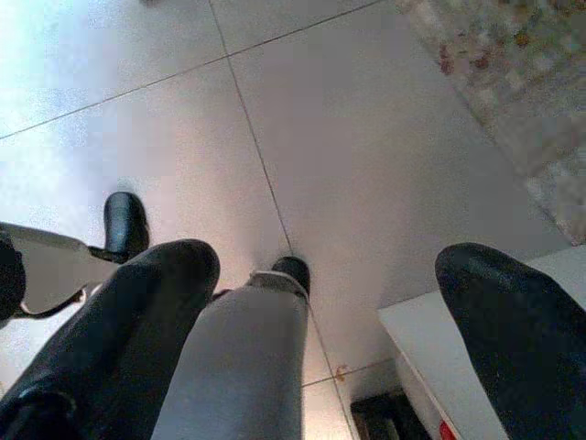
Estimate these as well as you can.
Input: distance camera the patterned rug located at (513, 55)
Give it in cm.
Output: 58.4 centimetres
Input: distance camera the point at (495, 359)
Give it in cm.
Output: 7.7 centimetres
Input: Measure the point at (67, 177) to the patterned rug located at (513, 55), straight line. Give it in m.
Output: 0.758 metres
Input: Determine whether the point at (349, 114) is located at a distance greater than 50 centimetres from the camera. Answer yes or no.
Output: yes
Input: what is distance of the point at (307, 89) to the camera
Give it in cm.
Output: 60.5 centimetres
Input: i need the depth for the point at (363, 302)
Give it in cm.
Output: 60.6 centimetres
